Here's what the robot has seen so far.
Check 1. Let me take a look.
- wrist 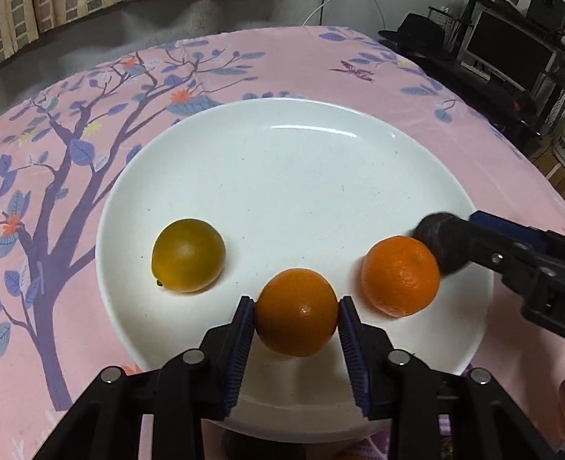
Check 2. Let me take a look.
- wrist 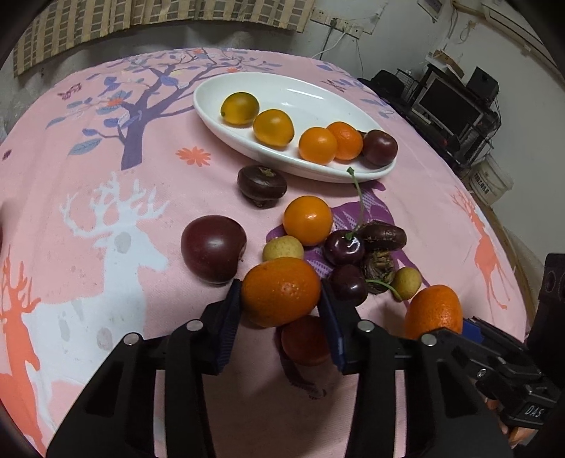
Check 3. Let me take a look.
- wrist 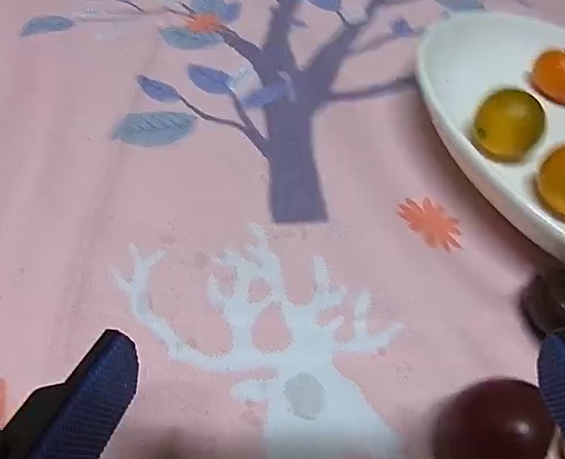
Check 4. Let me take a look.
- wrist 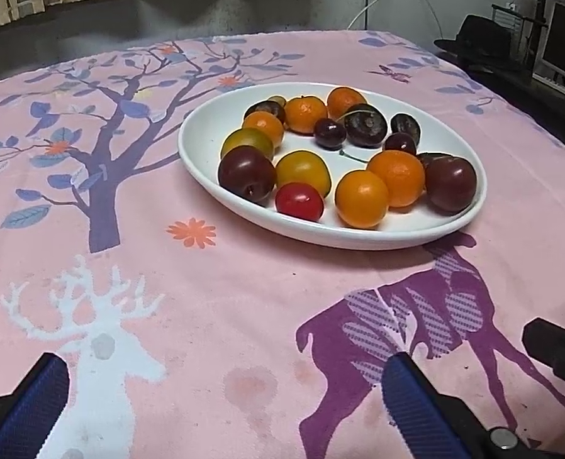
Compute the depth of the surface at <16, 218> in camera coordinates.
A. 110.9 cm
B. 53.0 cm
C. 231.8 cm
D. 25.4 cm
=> D
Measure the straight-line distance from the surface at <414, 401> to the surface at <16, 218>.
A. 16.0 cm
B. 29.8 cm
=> B
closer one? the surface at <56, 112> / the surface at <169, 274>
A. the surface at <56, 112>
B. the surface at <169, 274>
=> B
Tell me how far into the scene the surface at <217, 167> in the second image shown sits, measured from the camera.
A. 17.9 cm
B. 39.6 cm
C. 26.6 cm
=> A
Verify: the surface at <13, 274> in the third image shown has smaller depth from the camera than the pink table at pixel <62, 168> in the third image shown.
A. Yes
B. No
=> A
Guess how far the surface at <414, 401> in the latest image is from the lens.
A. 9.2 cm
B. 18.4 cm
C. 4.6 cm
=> A
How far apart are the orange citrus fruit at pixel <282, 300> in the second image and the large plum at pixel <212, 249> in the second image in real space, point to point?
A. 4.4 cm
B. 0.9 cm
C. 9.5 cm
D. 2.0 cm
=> A
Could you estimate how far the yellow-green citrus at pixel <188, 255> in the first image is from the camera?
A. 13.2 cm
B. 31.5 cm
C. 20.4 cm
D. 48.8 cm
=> A
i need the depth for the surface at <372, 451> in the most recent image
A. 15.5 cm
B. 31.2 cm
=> A
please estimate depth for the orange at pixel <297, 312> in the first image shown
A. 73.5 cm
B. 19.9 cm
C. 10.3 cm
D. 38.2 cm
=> C
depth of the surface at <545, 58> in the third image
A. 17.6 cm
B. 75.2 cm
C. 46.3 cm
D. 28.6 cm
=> D
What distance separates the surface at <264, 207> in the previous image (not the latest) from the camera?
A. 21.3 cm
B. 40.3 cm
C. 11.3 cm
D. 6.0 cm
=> A
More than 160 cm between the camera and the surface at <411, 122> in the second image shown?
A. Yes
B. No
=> B
